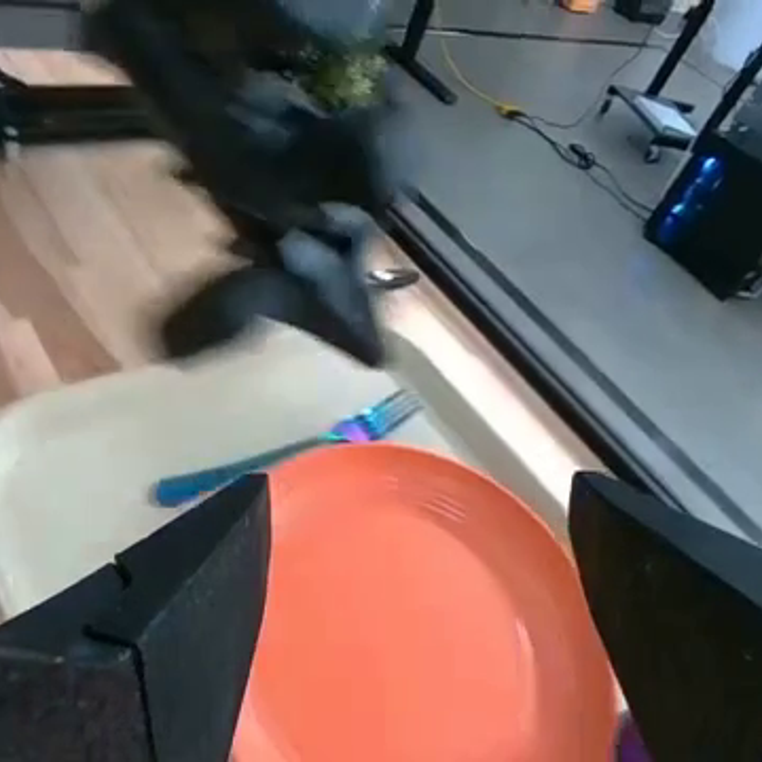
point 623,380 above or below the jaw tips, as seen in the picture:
above
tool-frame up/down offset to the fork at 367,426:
down by 169 millimeters
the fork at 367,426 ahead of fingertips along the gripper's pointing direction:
403 millimeters
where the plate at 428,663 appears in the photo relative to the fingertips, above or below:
below
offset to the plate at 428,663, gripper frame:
right by 30 millimeters / down by 255 millimeters / forward by 239 millimeters
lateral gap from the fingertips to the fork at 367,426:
left by 7 millimeters
